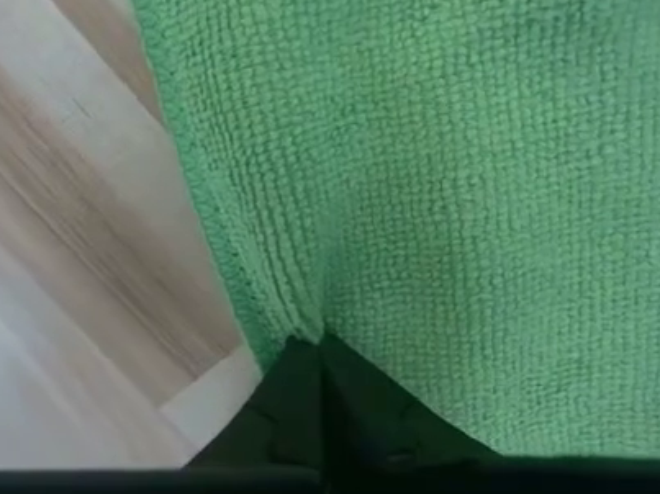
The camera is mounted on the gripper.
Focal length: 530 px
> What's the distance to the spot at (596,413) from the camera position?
4.4 inches
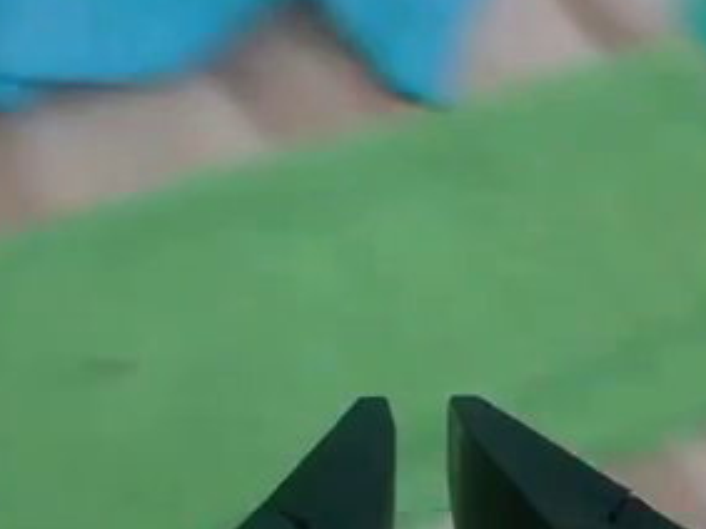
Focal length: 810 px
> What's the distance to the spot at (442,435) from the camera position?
11.5 inches
